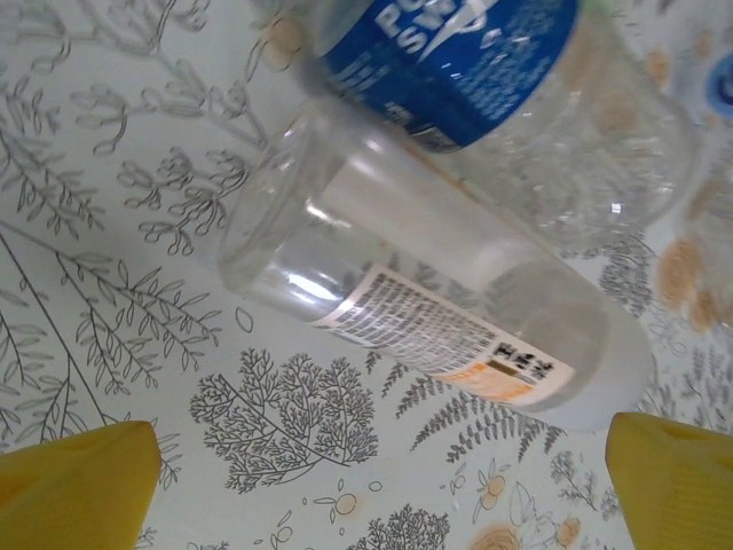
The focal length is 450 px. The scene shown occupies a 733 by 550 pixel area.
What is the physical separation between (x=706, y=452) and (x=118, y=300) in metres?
0.14

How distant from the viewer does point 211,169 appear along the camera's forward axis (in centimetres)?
13.8

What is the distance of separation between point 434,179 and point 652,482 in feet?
0.26

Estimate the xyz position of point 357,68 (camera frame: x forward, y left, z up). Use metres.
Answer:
(0.115, 0.003, 0.054)

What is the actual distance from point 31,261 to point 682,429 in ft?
0.52

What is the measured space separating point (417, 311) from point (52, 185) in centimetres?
10.4

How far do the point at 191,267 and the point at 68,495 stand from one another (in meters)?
0.08

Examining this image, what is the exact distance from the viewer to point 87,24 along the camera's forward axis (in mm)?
119

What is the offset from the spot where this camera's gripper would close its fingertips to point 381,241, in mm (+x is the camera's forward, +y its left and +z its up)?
(13, -1, 43)

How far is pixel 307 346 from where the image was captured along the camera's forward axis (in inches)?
6.33

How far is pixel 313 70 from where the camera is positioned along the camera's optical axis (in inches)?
5.81

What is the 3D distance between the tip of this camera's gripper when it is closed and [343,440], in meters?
0.09

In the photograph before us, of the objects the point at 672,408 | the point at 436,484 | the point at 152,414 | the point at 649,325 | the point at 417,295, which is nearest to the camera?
the point at 417,295

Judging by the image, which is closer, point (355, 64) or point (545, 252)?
point (355, 64)

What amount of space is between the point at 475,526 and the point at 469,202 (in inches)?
6.69

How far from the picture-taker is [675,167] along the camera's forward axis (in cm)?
14.5

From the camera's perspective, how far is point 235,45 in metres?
0.14

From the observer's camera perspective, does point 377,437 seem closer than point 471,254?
No

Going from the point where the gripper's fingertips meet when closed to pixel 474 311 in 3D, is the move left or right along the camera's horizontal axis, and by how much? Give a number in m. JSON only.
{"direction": "right", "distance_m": 0.026}

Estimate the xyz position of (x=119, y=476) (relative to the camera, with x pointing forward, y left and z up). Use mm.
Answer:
(81, 46, -37)

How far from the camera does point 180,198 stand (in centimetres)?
13.5

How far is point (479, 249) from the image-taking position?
0.400ft

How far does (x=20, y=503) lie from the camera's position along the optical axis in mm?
61

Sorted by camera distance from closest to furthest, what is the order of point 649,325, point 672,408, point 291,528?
1. point 291,528
2. point 649,325
3. point 672,408

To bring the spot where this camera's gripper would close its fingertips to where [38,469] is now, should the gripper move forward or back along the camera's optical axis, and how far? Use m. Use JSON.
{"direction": "back", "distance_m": 0.023}

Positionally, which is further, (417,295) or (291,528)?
(291,528)

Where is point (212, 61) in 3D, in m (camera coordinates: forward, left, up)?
(0.134, 0.048, 0.065)
